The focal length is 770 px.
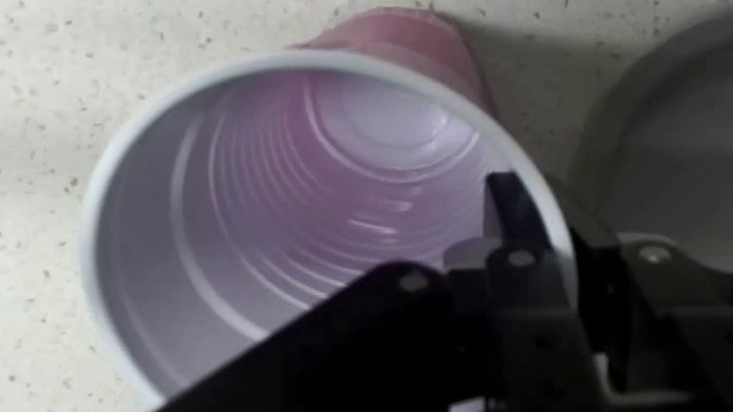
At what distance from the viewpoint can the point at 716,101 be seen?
25.2cm

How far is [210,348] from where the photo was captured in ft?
0.585

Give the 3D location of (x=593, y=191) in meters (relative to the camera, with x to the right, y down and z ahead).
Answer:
(0.078, -0.005, 0.265)

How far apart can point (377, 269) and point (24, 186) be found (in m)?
0.199

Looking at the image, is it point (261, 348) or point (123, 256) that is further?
point (123, 256)

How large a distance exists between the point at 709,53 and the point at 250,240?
15.1 cm

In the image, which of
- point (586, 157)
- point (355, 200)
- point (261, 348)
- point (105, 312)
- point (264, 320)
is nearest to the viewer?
point (261, 348)

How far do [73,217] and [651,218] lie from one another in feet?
0.684

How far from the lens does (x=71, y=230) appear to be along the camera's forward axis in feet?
0.945

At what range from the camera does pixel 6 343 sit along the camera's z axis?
0.313m

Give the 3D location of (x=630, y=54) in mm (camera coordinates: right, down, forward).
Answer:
(87, -50, 249)

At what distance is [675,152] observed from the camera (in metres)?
0.261

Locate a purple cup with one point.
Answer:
(268, 204)

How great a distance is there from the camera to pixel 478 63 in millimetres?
251

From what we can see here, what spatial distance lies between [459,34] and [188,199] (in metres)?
0.111

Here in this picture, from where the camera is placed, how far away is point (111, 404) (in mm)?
325

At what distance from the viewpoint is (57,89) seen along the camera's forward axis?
26.2 centimetres

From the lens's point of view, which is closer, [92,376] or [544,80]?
[544,80]
